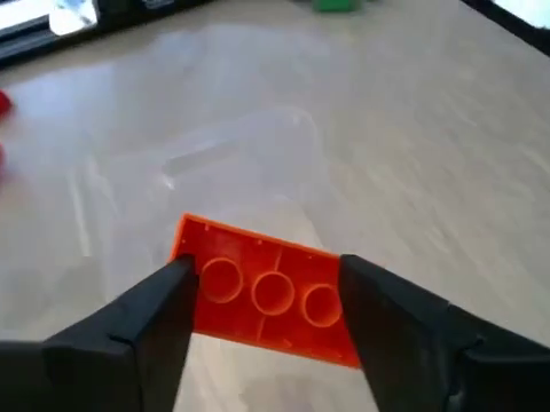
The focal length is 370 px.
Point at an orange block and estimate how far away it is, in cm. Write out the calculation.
Pixel: (269, 307)
Opposite edges: (256, 344), (282, 240)
Size in the image = √((282 - 256)² + (344 - 240)²) = 107 px
Real size ≈ 3.2 cm
Depth = focal length · real size / size in the image = 370 · 3.2 / 107 = 11.1 cm
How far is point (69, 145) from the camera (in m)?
0.360
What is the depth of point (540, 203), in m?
0.265
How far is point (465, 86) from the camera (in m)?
0.336
